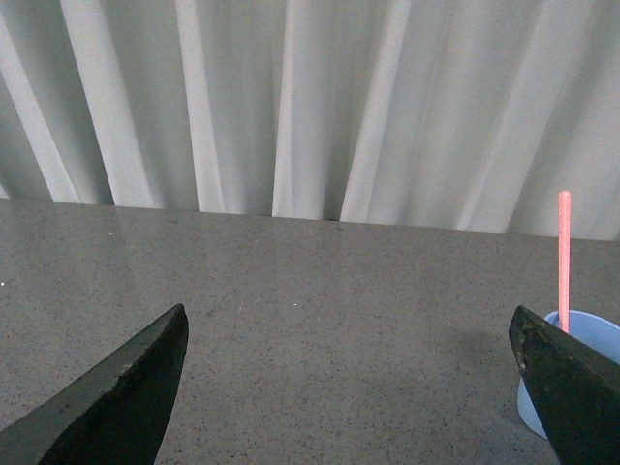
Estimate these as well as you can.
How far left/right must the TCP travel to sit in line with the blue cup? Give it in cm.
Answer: 24.5 cm to the right or so.
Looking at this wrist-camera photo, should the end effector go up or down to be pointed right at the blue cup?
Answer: Head down to aim at the blue cup.
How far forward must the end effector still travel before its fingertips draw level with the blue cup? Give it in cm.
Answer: Roughly 17.5 cm.
